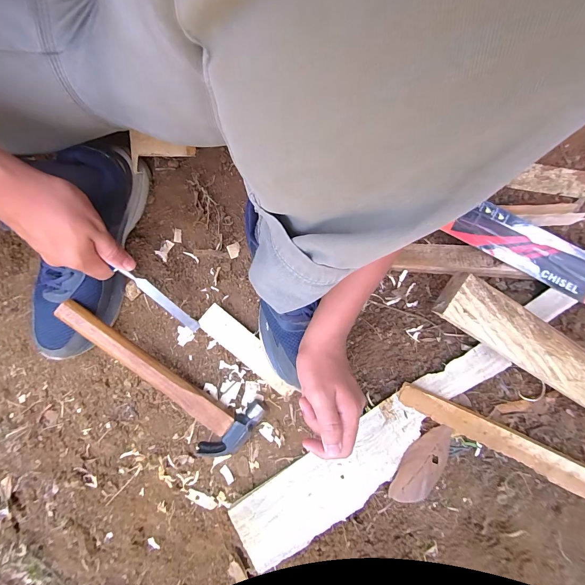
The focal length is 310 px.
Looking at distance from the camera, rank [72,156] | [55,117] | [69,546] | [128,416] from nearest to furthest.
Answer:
[55,117] < [72,156] < [128,416] < [69,546]

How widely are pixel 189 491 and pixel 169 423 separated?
0.344 feet

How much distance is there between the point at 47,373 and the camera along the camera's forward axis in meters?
0.430

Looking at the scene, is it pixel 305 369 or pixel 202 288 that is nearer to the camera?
pixel 305 369

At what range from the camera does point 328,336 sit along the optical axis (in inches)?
13.13

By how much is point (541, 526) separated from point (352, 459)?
0.774 ft

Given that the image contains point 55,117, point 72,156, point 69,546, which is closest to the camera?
point 55,117

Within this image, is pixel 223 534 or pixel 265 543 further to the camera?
pixel 223 534

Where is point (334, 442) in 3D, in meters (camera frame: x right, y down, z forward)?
(0.040, 0.146, 0.309)

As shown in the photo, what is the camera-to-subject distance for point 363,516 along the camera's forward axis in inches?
16.29

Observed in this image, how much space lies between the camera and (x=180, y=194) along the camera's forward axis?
0.462m

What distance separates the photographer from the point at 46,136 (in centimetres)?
33.1

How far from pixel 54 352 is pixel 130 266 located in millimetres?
161

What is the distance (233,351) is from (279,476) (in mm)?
167

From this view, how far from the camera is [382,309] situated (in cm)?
46.5

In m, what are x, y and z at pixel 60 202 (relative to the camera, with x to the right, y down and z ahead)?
(-0.210, -0.082, 0.279)

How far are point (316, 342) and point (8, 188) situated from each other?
0.302 metres

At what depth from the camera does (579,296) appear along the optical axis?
44.4 centimetres

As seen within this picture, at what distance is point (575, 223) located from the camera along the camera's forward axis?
0.489m

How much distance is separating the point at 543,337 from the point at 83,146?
0.588 meters

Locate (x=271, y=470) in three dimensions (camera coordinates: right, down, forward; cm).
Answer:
(-2.7, 23.4, 41.6)

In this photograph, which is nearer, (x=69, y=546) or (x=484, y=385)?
(x=484, y=385)

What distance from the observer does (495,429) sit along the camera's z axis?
399mm
